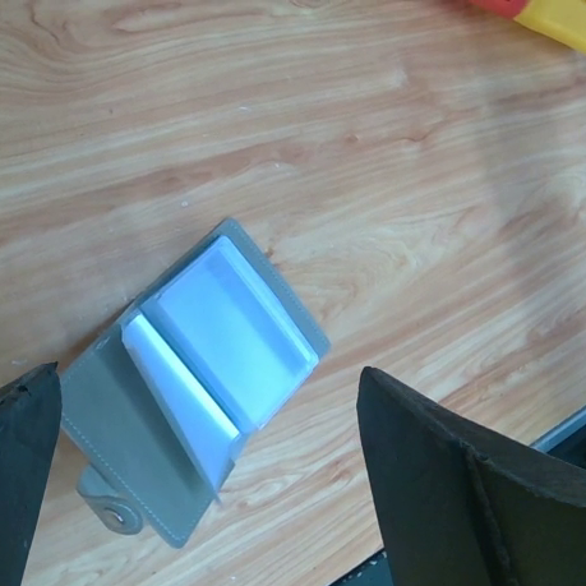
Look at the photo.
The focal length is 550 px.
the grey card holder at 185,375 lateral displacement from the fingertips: left 13 millimetres
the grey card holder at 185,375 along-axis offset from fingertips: 79 millimetres
